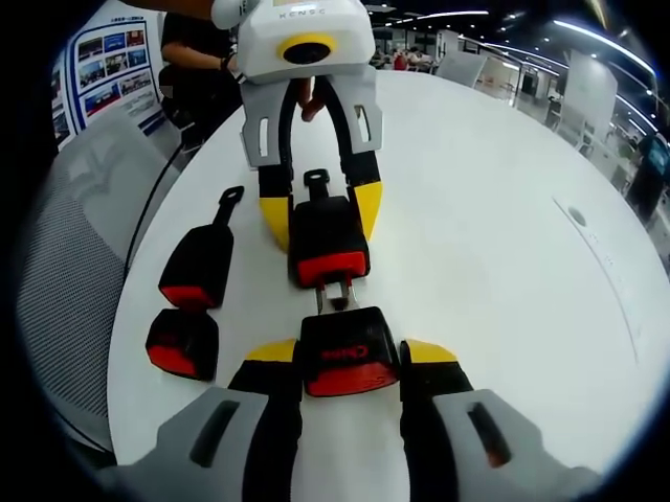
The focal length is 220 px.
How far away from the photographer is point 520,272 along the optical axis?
14.9 cm

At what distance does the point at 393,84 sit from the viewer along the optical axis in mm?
701

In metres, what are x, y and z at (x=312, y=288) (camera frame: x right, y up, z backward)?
(-0.021, -0.029, -0.154)

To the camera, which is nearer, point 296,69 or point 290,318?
point 296,69

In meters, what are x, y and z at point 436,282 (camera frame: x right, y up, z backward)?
(0.069, -0.026, -0.152)

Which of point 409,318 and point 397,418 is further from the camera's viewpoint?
point 409,318

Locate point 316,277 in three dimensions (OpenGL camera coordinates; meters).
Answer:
(-0.017, -0.019, -0.141)

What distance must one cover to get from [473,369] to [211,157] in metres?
0.466

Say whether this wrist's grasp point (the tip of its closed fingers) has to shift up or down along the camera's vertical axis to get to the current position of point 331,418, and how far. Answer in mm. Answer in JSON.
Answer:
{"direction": "down", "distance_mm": 35}

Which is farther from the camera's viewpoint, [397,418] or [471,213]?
[471,213]

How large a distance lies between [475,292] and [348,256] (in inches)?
3.98

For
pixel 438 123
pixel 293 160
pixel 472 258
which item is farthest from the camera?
pixel 438 123

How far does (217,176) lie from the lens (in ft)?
0.919

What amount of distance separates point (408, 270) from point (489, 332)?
0.255ft

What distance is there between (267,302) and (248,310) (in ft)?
0.050

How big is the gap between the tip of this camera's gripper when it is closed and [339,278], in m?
0.045

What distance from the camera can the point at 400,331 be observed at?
0.430 feet

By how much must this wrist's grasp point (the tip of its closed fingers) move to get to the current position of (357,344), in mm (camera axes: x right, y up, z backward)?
(3, 14, 24)

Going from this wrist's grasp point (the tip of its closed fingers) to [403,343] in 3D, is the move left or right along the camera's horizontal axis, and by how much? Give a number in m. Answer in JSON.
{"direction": "right", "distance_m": 0.028}

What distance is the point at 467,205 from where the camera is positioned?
0.679 feet

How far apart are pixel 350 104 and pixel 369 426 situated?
20.0cm

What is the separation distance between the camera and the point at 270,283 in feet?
0.522

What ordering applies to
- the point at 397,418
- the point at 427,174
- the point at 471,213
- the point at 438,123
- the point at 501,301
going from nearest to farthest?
1. the point at 397,418
2. the point at 501,301
3. the point at 471,213
4. the point at 427,174
5. the point at 438,123

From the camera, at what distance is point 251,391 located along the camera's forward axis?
60mm

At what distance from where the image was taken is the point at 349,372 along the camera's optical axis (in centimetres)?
9.2

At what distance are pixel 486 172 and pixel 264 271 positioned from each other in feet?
1.006

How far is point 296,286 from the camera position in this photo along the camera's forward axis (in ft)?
0.514
